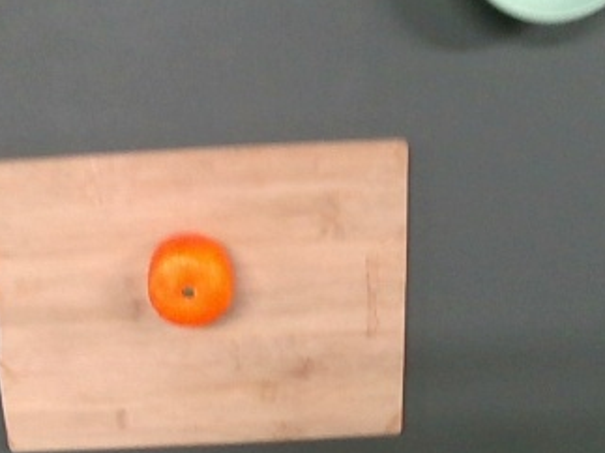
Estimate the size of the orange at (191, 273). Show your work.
Real size ≈ 6.8 cm
Endpoints: (191, 234), (191, 326)
Size in the image = 326 - 234 = 92 px
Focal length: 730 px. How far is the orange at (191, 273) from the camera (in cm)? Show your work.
Distance from the camera = focal length × real size / size in the image = 730 × 6.8 / 92 = 54.0 cm
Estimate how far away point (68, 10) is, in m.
0.531
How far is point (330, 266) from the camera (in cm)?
56.7
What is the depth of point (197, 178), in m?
0.551
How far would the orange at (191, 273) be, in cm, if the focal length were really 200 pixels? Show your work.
Distance from the camera = focal length × real size / size in the image = 200 × 6.8 / 92 = 14.8 cm
